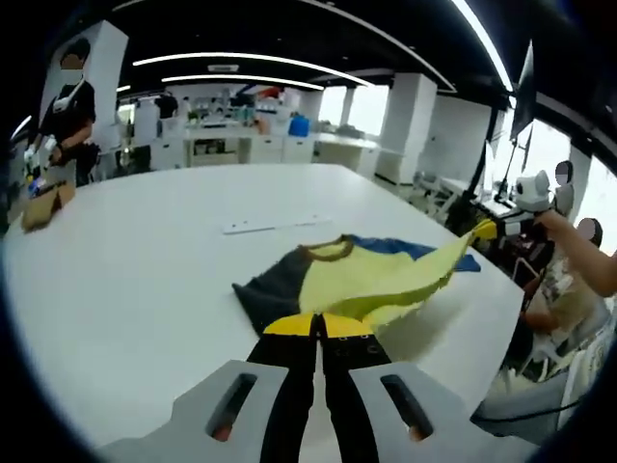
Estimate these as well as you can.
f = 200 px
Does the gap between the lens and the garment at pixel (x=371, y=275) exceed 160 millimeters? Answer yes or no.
Yes.
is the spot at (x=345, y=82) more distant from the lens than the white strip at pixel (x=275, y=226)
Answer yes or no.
Yes.
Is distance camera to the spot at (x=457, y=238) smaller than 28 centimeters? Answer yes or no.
No.
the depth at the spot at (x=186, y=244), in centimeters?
In camera coordinates, the spot at (x=186, y=244) has a depth of 38.2 centimeters.
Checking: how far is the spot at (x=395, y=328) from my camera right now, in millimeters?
In this image, the depth of the spot at (x=395, y=328) is roughly 293 millimeters.
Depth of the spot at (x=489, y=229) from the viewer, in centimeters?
In this image, the depth of the spot at (x=489, y=229) is roughly 27.3 centimeters.
